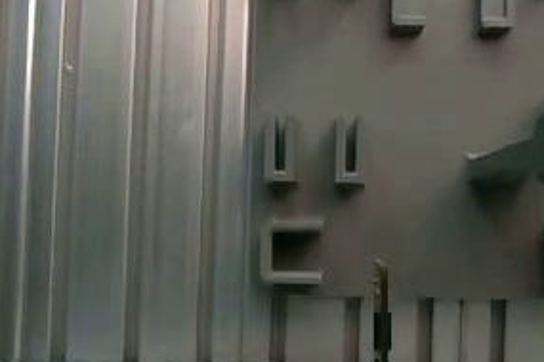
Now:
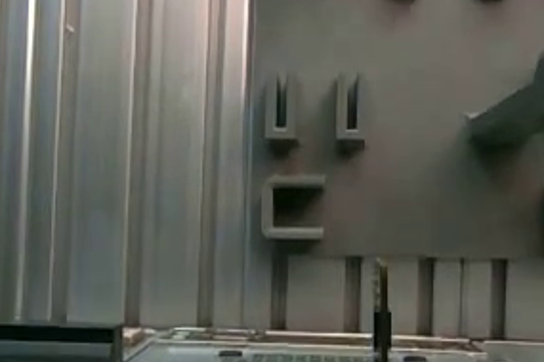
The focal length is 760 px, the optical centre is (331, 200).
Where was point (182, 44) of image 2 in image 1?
[180, 84]
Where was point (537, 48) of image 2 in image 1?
[536, 88]
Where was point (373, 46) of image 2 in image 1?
[372, 86]
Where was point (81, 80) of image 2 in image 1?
[79, 120]
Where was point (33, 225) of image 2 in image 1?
[31, 265]
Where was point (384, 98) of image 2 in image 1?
[383, 138]
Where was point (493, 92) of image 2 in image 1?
[492, 132]
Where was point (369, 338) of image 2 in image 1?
out of view
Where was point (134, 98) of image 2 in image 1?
[133, 137]
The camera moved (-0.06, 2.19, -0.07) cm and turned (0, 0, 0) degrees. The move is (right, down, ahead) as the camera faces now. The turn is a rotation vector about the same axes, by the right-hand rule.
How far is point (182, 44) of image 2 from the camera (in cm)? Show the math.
Same point in image 1: (180, 84)
Lens distortion: small
Without the rotation = (180, 84) rotated by (0, 0, 0) degrees = (180, 84)
Parallax in y = 84 − 44 = 40 px
Pixels from centre = 84 − 200 = -116 px
Depth = (focal length × move down − pixels from centre × move ahead) / parallax = (760 × 2.19 − (-116) × (-0.07)) / 40 = (1664.4 − 8.12) / 40 = 1656.28 / 40 = 41.4 cm
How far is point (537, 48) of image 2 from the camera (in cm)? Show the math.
Same point in image 1: (536, 88)
Lens distortion: small
Without the rotation = (536, 88) rotated by (0, 0, 0) degrees = (536, 88)
Parallax in y = 88 − 48 = 40 px
Pixels from centre = 88 − 200 = -112 px
Depth = (focal length × move down − pixels from centre × move ahead) / parallax = (760 × 2.19 − (-112) × (-0.07)) / 40 = (1664.4 − 7.84) / 40 = 1656.56 / 40 = 41.4 cm
